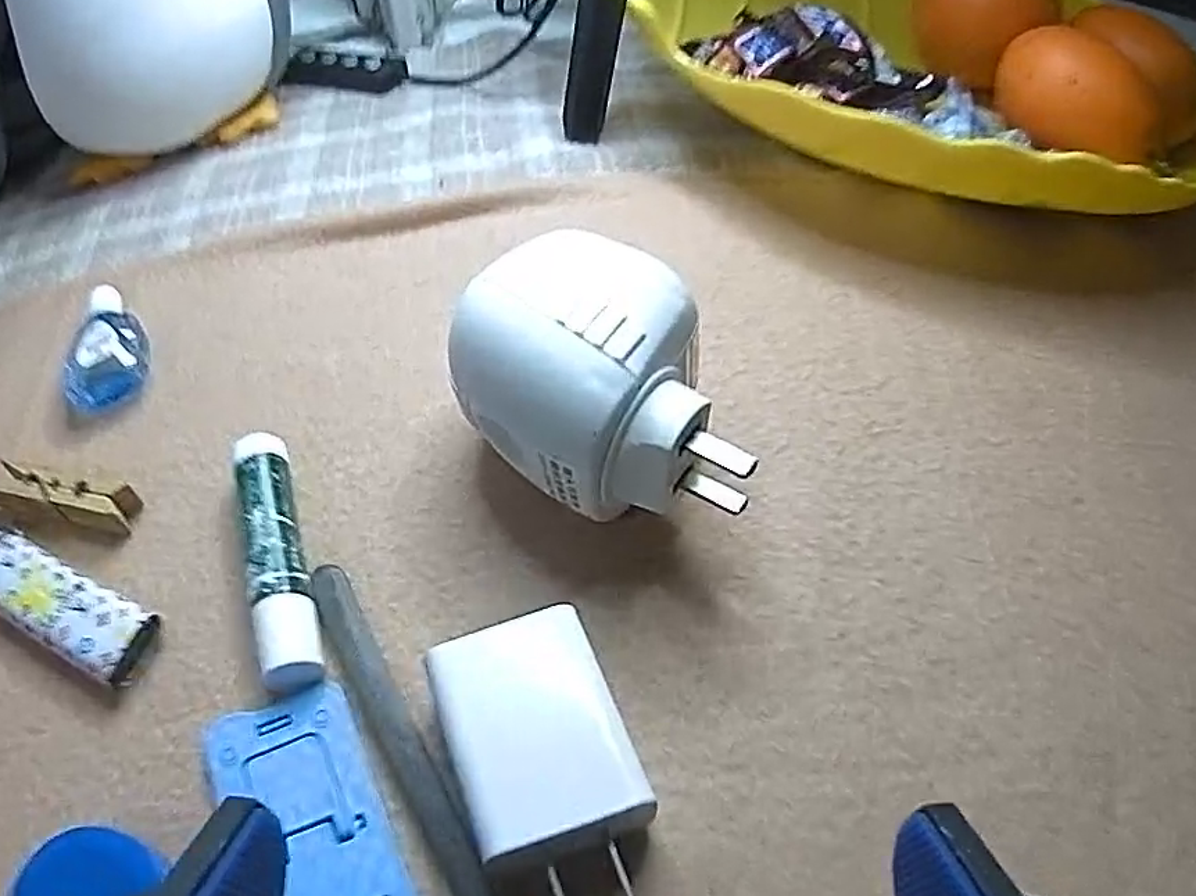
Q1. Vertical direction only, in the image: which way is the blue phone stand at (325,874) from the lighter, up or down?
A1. down

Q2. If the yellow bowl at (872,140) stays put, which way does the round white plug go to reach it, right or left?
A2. right

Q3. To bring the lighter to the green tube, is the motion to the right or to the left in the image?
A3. right

